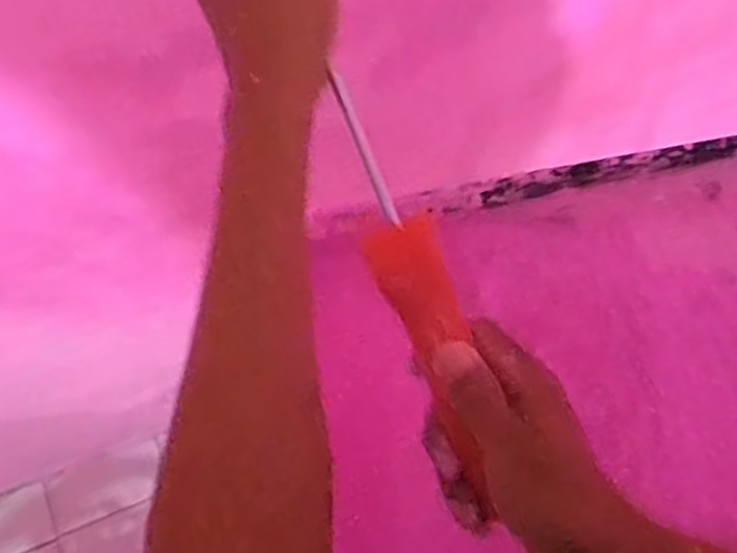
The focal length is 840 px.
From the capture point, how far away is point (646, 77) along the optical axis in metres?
1.355

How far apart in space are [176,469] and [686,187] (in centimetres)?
34.5

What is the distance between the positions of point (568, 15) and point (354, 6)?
14.53 inches

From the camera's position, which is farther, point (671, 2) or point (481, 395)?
point (671, 2)

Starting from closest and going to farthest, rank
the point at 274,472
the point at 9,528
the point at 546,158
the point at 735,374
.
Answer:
the point at 274,472 < the point at 735,374 < the point at 546,158 < the point at 9,528

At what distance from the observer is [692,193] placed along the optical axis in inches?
20.00

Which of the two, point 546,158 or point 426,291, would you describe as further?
point 546,158

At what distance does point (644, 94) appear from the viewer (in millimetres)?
1402

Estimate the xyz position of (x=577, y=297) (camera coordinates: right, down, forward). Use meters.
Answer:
(0.130, 0.013, 0.510)

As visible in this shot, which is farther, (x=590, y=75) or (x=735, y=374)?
(x=590, y=75)

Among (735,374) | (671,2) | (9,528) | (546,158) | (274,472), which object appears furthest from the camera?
(9,528)

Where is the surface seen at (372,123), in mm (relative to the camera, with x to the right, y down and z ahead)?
(9, -217, 1188)

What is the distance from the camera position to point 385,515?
1.613ft

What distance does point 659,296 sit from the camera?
502 millimetres

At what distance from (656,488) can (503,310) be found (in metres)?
0.136

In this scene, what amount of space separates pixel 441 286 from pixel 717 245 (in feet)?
0.738

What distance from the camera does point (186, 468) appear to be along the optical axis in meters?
0.344

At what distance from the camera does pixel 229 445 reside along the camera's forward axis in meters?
0.351

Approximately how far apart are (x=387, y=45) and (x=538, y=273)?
607mm

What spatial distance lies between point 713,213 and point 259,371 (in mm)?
308

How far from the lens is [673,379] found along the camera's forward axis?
19.19 inches

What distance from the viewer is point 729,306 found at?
19.24 inches

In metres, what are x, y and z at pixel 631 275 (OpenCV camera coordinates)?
(0.164, 0.000, 0.508)
